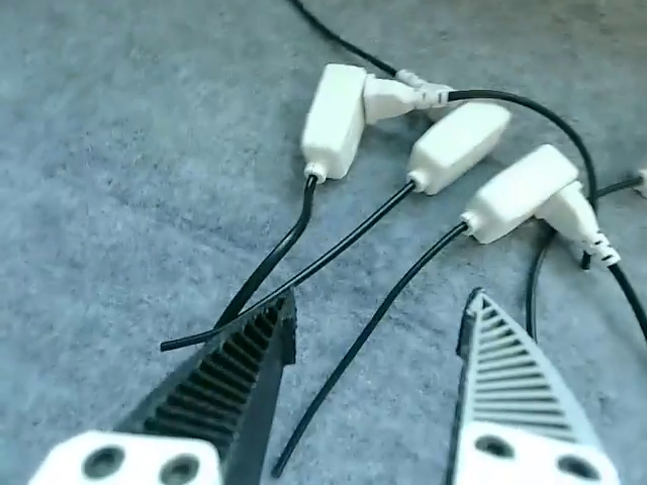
1. If this image were projected onto a thin screen and watched from in front of the screen, would the plug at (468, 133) appear to the right or left of the white rectangular plastic outlet block at (336, 123)?
Right.
2. Would shoving the plug leftward bring it closer to the middle of the picture?
Yes.
